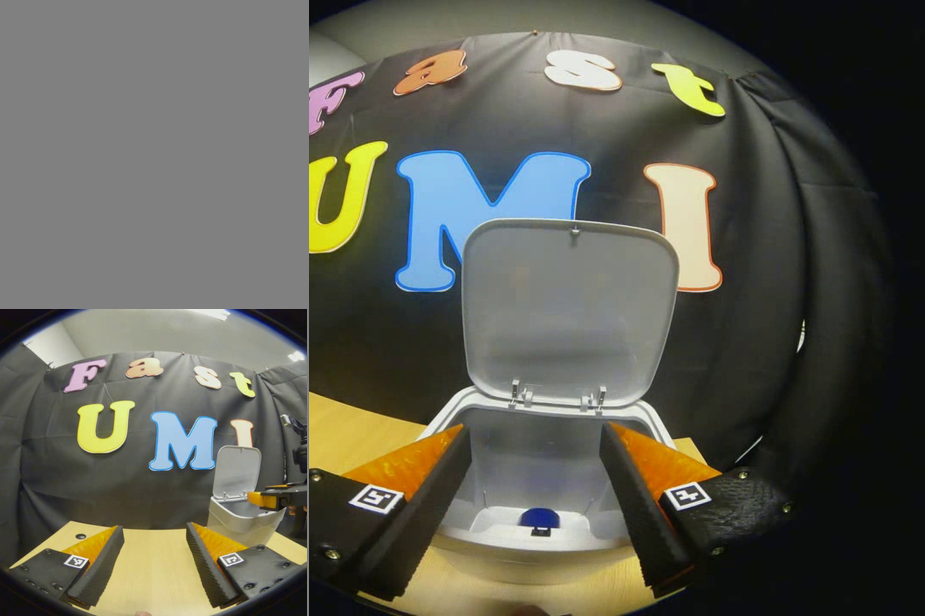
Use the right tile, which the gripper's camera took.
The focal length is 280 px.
Input: Does the camera see the point at (646, 278) from a shorter distance than the point at (696, 273)?
Output: yes
Input: Depth reading at the point at (426, 403)? [millimetres] Tell me briefly.
Output: Roughly 427 mm from the viewpoint.
Input: If you measured straight from the point at (477, 419) to the point at (429, 271) with a ruler, what would you get? [millimetres] Tell me briefly.
Output: It's about 319 mm.
